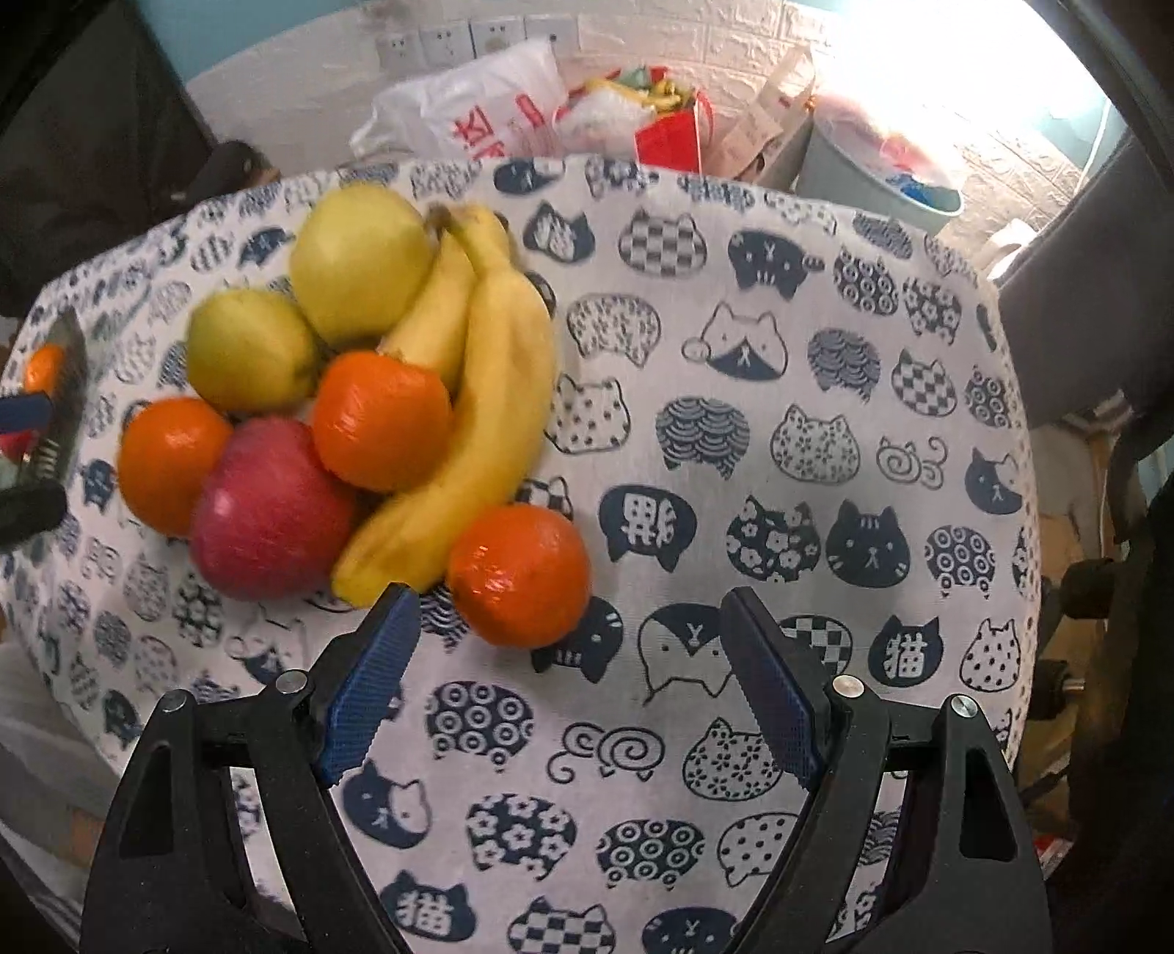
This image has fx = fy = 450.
(1) Grasp planning: width of the small orange?
(1) 28 millimetres (2) 45 millimetres (3) 18 millimetres (4) 73 millimetres
Solution: (2)
(2) Could you check which is nearer to the camera, the cloth or the small orange?
(1) the small orange (2) the cloth
Solution: (1)
